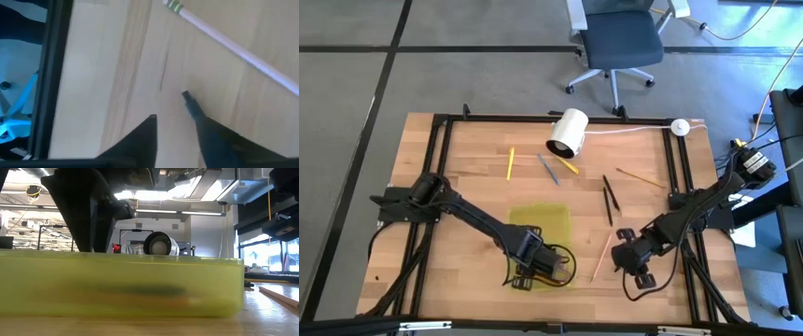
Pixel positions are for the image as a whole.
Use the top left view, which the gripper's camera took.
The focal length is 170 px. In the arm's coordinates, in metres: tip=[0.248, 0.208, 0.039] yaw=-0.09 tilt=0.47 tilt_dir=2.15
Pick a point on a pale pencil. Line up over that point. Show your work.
Pale pencil: pixel (246, 57)
Going straight down, the gripper lands at: (188, 114)
Gap right in the image ≈ 0.047 m
Gap up in the image ≈ 0.047 m
Image right, in the arm's axes = (cos(yaw), sin(yaw)) = (cos(-0.09), sin(-0.09)) = (0.996, -0.090)
Image up, in the arm's axes = (-sin(yaw), cos(yaw)) = (0.090, 0.996)
Move = gap right * image right + gap up * image up = 0.047 * (0.996, -0.090) + 0.047 * (0.090, 0.996) = (0.051, 0.043) m
Goal = tip + move = (0.248, 0.208) + (0.051, 0.043) = (0.299, 0.251) m
Distance to move = sqrt(0.051^2 + 0.043^2) = 0.067 m
Lined up before moving (within 0.02 m)? 0.067 >= 0.02, so no
